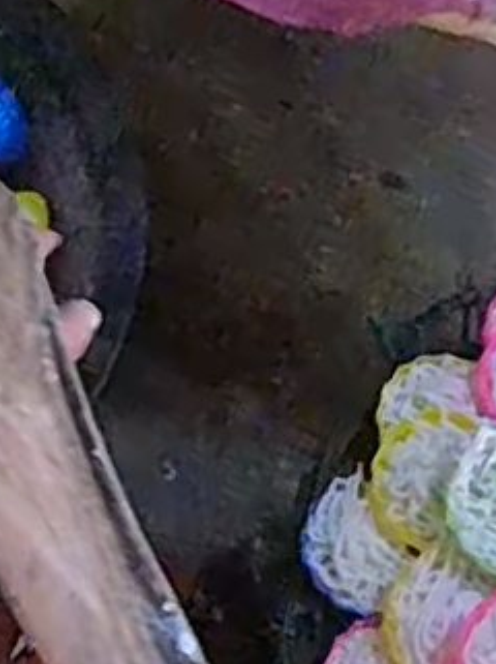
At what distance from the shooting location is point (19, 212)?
31.7 cm

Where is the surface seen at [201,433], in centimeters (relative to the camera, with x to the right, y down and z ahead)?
(-3.9, 8.4, 94.5)

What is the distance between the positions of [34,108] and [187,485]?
0.372 m

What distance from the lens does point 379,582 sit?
479 mm

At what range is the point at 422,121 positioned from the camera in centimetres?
105.5

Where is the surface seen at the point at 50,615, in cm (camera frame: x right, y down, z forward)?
(-4.6, 6.7, 26.3)

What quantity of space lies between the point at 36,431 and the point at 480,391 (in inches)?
10.74

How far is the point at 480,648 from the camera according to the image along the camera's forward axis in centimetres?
42.7

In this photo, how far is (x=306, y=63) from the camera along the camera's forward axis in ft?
3.319

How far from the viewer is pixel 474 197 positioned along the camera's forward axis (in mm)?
1076

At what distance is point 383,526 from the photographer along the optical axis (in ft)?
1.585

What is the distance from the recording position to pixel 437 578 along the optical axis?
458 millimetres

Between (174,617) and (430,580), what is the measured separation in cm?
19.9

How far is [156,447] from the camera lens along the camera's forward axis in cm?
91.7

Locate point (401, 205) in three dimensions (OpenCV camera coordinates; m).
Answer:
(0.137, -0.112, 1.066)
